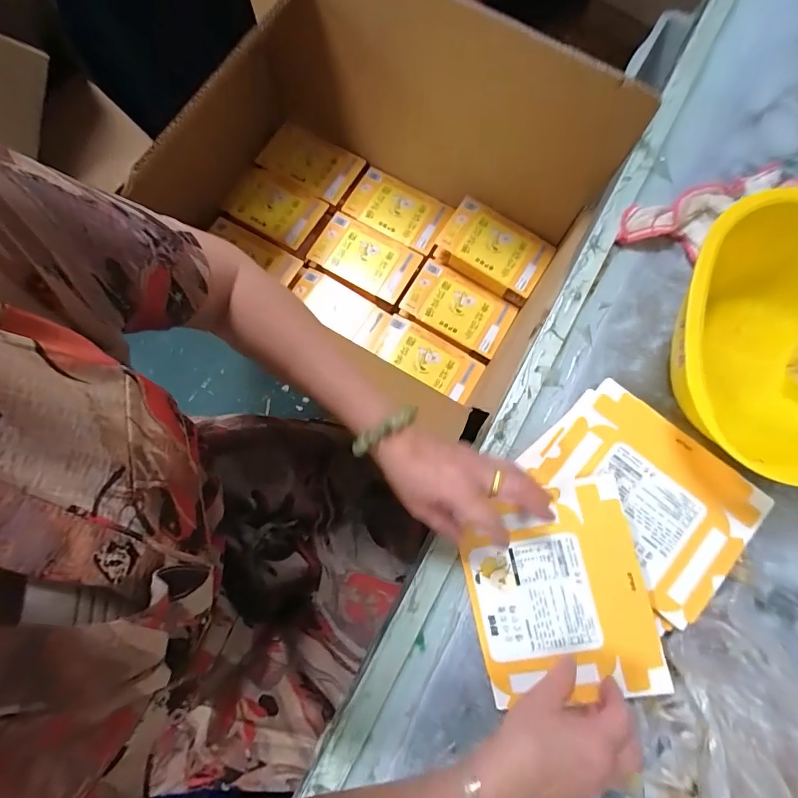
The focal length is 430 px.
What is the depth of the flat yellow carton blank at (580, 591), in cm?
35.5
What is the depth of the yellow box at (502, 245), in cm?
69.3
